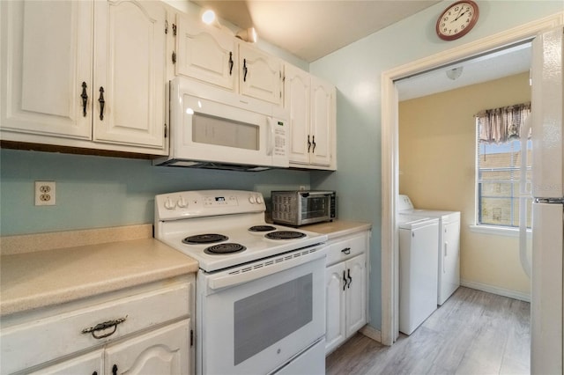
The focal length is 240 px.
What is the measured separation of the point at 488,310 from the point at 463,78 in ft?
8.52

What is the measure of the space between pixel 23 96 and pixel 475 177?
4.07m

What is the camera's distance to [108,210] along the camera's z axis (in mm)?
1391

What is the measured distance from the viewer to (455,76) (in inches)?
105

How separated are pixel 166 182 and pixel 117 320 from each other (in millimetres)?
920

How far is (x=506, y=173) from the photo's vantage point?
2947 millimetres

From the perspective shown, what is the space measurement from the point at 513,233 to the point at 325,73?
2812mm

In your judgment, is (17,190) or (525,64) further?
(525,64)

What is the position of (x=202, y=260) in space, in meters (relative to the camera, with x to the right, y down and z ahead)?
(-0.34, 0.31, 1.04)

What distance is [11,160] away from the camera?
114 centimetres

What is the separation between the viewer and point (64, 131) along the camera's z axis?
40.8 inches

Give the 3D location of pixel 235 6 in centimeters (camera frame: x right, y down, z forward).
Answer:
(-32, -126, 170)

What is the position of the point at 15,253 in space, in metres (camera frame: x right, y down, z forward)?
(-1.23, 0.30, 1.12)

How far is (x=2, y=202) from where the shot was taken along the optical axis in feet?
3.67

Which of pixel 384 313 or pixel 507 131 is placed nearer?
pixel 384 313

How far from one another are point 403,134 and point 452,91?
30.9 inches

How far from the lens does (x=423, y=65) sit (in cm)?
174

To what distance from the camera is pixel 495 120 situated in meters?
2.89

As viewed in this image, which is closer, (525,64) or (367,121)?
(367,121)

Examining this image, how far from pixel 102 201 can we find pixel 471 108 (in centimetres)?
399

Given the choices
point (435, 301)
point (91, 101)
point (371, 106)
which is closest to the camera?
point (91, 101)

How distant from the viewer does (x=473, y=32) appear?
1.54 m

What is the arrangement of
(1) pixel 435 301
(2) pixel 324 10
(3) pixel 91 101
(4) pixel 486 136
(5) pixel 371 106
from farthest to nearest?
(4) pixel 486 136
(1) pixel 435 301
(5) pixel 371 106
(2) pixel 324 10
(3) pixel 91 101
